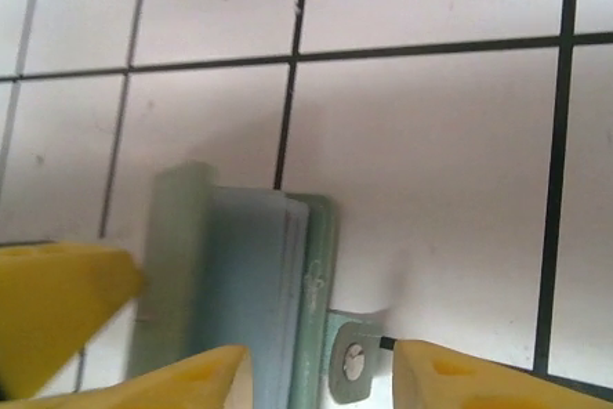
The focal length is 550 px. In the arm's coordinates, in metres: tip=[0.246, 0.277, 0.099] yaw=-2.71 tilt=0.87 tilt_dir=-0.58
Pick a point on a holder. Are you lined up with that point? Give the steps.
Holder: pixel (240, 306)
Spot straight below the gripper: (474, 339)
Offset right in the picture ≈ -0.075 m
Offset up in the picture ≈ 0.010 m
Picture right, in the arm's axes = (cos(yaw), sin(yaw)) = (cos(-2.71), sin(-2.71)) = (-0.908, -0.418)
Picture up, in the arm's axes = (-sin(yaw), cos(yaw)) = (0.418, -0.908)
Move = offset right × picture right + offset up × picture up = -0.075 × (-0.908, -0.418) + 0.010 × (0.418, -0.908) = (0.072, 0.022) m
New position = tip + move = (0.246, 0.277) + (0.072, 0.022) = (0.318, 0.299) m
Distance to move = √(0.072² + 0.022²) = 0.075 m
Lined up (within 0.02 m)? 0.075 ≥ 0.02, so no
